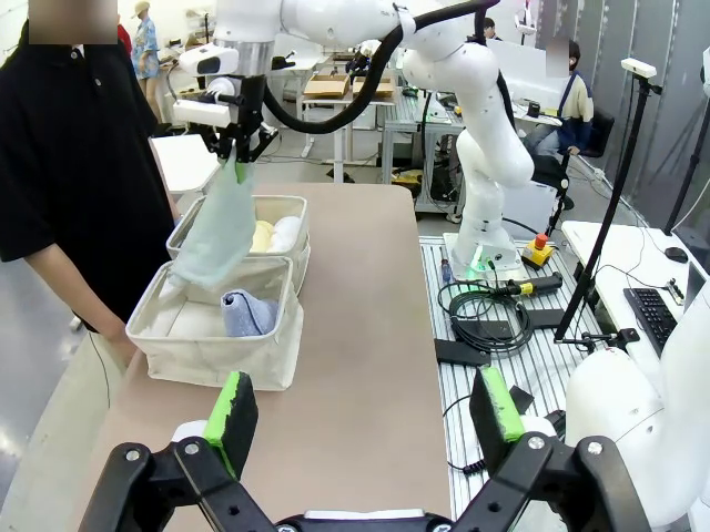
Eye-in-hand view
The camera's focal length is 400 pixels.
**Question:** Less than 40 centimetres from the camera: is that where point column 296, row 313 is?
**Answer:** no

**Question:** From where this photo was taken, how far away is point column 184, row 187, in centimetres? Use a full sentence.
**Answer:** Point column 184, row 187 is at a depth of 129 centimetres.

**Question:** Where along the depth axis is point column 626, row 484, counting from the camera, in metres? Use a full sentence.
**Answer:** Along the camera's viewing axis, point column 626, row 484 is 0.07 metres out.

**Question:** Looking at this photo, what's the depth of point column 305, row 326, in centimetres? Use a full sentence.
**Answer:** Point column 305, row 326 has a depth from the camera of 80 centimetres.

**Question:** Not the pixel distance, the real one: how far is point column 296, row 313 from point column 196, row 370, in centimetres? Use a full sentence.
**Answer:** The 3D distance between point column 296, row 313 and point column 196, row 370 comes to 23 centimetres.

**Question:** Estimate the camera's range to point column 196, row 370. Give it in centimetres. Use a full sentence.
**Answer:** From where the picture was taken, point column 196, row 370 is about 65 centimetres away.

